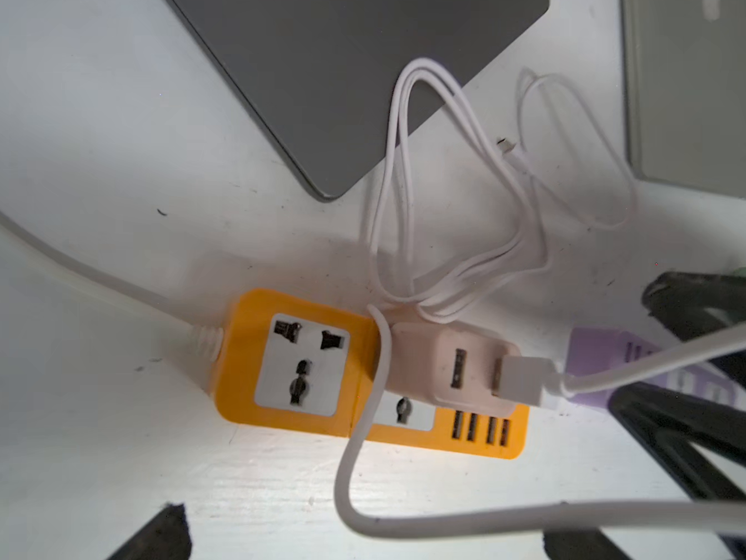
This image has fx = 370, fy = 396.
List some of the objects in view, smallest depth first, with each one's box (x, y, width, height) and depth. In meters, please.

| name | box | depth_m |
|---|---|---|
| orange power strip | [210, 289, 319, 170] | 0.145 |
| white usb cable | [498, 73, 140, 158] | 0.236 |
| white usb cable | [367, 58, 270, 265] | 0.243 |

